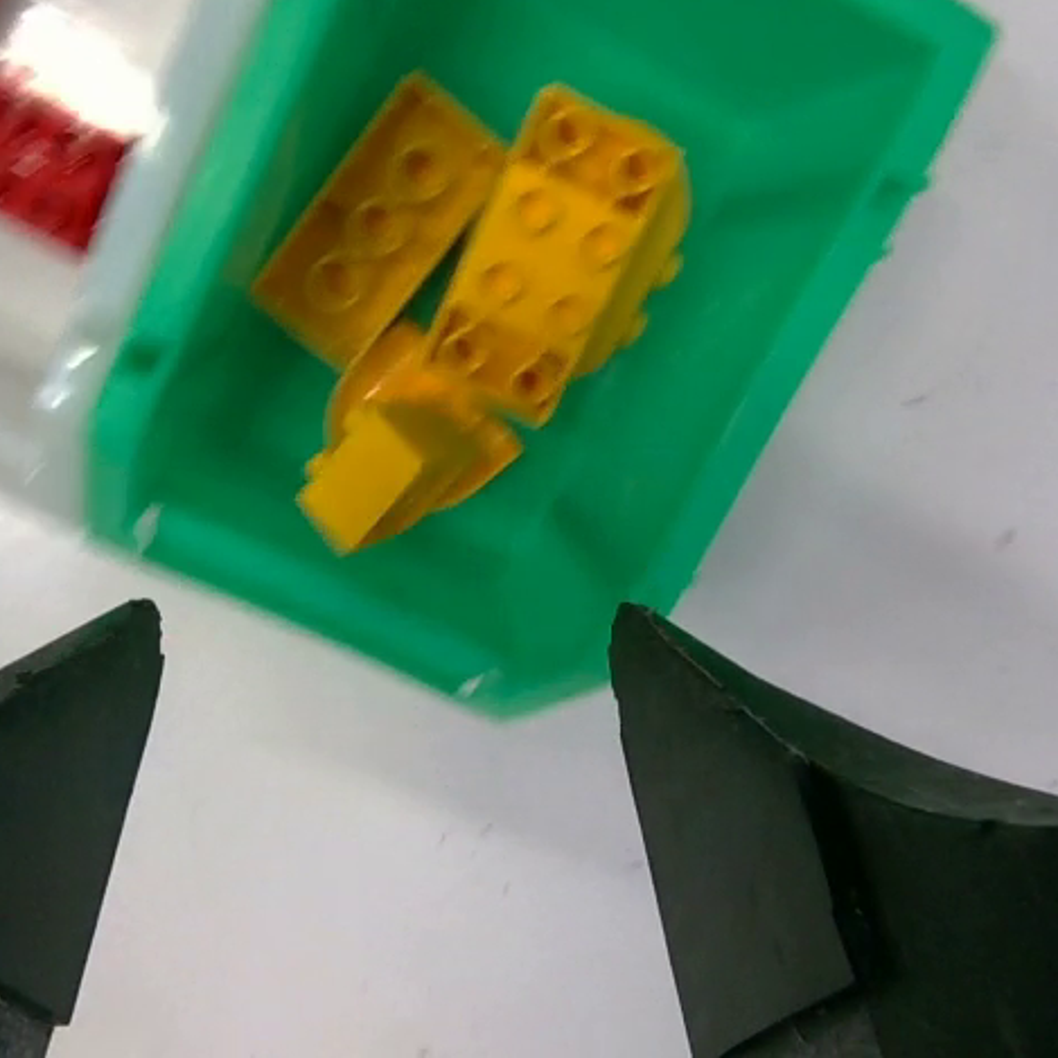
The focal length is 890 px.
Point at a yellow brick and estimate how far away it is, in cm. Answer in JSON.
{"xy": [418, 179], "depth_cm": 21.0}
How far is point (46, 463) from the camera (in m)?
0.192
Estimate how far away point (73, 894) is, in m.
0.113
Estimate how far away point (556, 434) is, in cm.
24.6
